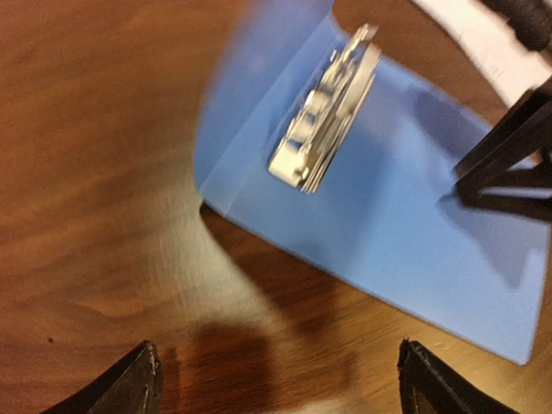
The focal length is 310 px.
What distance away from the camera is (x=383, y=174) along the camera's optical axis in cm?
17.5

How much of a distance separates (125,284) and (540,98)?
0.226 meters

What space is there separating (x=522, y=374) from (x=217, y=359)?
207 mm

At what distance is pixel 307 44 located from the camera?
19.9 centimetres

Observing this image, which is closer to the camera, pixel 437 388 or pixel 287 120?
pixel 437 388

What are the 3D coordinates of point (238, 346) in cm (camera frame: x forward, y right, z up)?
(13.8, -1.8, -6.7)

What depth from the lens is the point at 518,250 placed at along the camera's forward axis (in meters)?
0.176

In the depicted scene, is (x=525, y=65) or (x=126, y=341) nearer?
(x=126, y=341)

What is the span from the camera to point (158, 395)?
3.53 inches

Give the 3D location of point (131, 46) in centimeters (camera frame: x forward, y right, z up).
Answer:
(18.0, -10.1, 11.1)

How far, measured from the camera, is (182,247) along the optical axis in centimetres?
14.8

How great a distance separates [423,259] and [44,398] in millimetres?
227

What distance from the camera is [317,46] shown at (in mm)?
200

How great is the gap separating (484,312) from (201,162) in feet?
0.637

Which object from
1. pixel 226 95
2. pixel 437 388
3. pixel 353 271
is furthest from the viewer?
pixel 226 95

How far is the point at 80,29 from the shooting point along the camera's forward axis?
0.181 m

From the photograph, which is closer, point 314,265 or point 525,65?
point 314,265

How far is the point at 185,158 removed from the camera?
16.2cm

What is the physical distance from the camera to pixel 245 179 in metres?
0.163

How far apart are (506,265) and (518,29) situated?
0.151 metres

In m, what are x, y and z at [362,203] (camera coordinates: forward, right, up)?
(0.168, 0.048, 0.002)

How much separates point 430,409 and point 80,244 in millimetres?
169

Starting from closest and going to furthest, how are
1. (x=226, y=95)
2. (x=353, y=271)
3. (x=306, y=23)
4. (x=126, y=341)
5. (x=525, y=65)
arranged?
(x=126, y=341) < (x=353, y=271) < (x=226, y=95) < (x=306, y=23) < (x=525, y=65)
